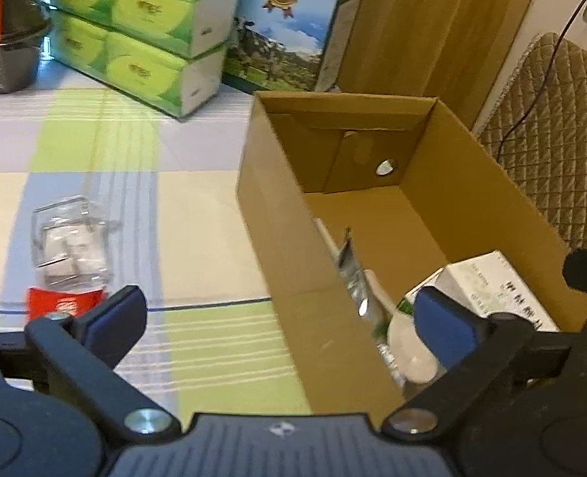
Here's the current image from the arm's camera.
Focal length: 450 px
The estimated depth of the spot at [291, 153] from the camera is 45.2 cm.
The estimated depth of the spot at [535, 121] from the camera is 77.4 cm.
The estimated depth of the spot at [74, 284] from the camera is 35.6 cm.
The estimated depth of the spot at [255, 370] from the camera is 35.5 cm.
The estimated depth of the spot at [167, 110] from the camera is 53.5 cm.
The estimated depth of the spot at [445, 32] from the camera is 78.6 cm.
